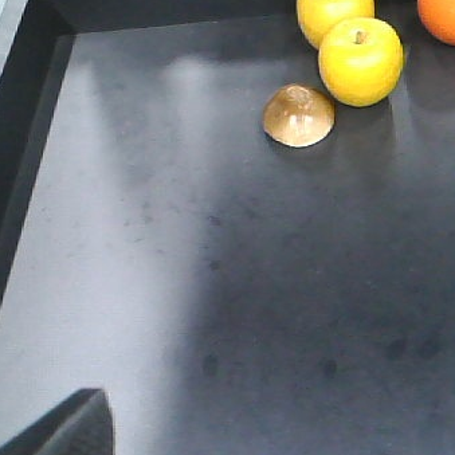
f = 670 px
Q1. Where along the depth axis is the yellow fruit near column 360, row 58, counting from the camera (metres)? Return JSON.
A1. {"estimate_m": 0.606}

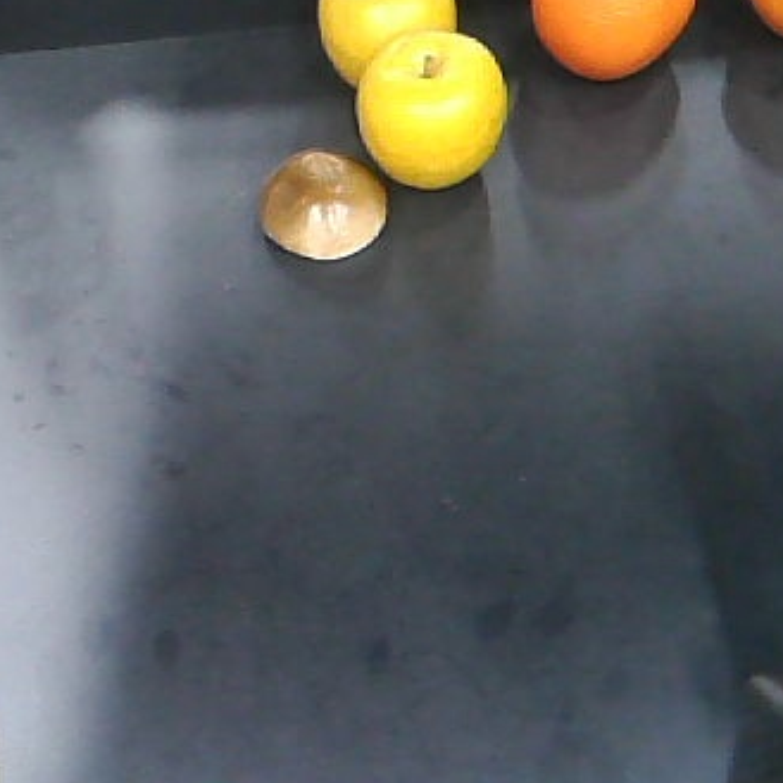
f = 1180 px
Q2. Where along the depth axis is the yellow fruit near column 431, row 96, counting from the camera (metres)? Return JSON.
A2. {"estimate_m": 0.607}

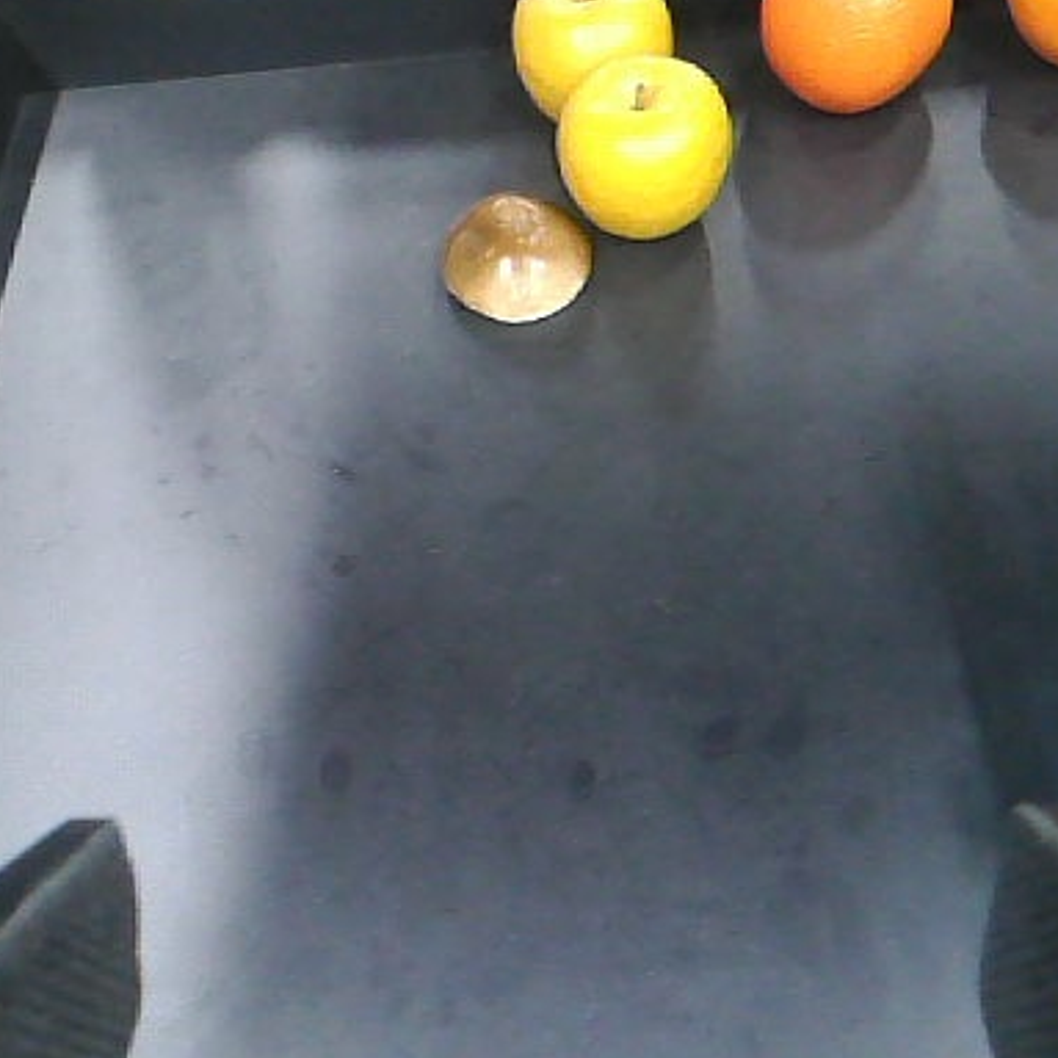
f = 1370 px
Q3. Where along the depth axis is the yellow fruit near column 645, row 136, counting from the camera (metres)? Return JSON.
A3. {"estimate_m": 0.607}

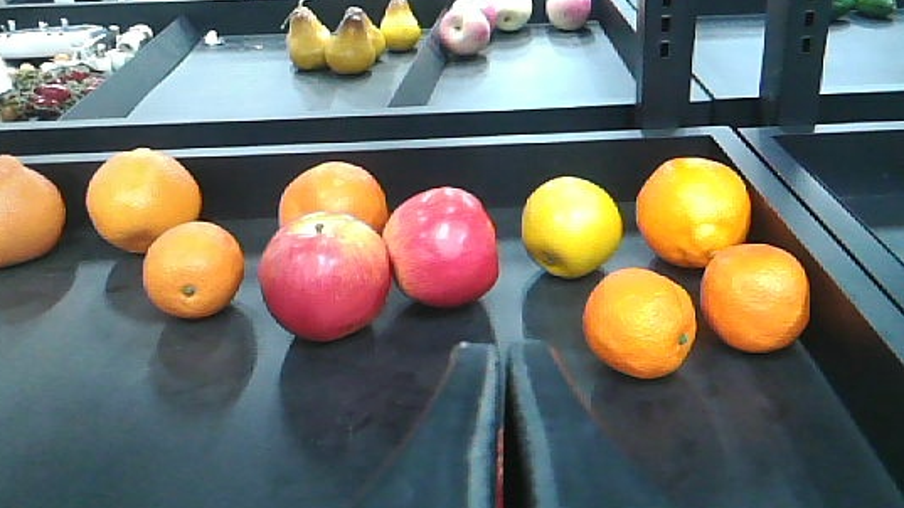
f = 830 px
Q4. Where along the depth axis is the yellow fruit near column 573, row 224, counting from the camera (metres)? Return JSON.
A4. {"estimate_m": 0.665}

